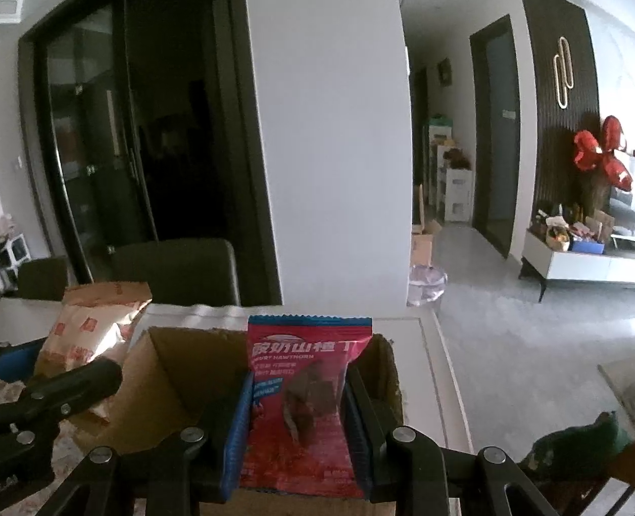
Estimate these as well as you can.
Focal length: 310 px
1. i need the depth for the spot at (333, 224)
A. 0.78 meters B. 0.47 meters C. 0.28 meters D. 1.31 meters
D
2. The spot at (290, 250) or the spot at (423, 78): which one is farther away from the camera?
A. the spot at (290, 250) B. the spot at (423, 78)
B
3. please estimate depth for the spot at (557, 330)
A. 1.46 meters B. 0.83 meters
A
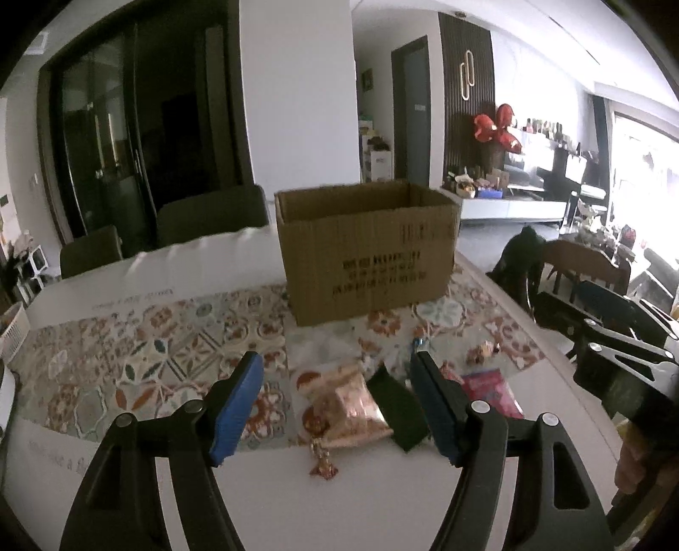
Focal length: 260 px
4. i need the depth for the spot at (442, 158)
A. 3.81 meters B. 2.18 meters
B
5. The spot at (529, 118) or the spot at (297, 168): which one is farther away from the camera?
A. the spot at (529, 118) B. the spot at (297, 168)
A
6. please estimate depth for the spot at (220, 82)
A. 0.33 meters B. 0.58 meters C. 1.00 meters
C
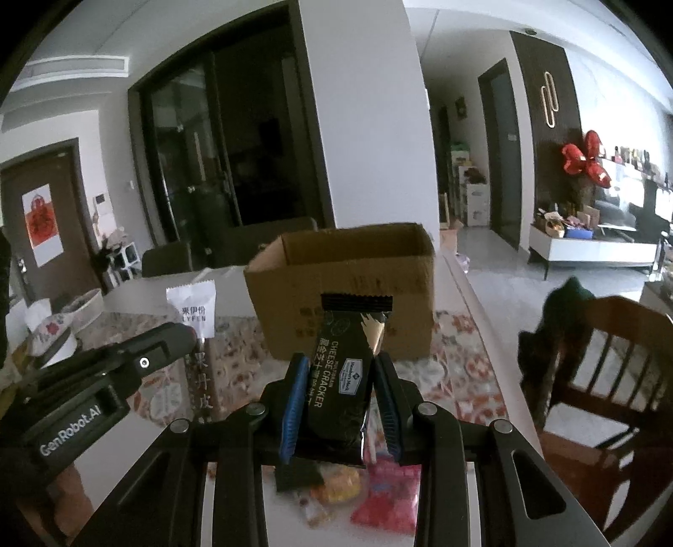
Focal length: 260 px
7. i need the depth for the spot at (191, 258)
A. 1.48 meters B. 0.89 meters
B
8. The spot at (381, 206) or the spot at (324, 387): which one is farther away from the camera?
A. the spot at (381, 206) B. the spot at (324, 387)
A
9. please estimate depth for the spot at (476, 179)
A. 3.06 meters B. 1.60 meters
A
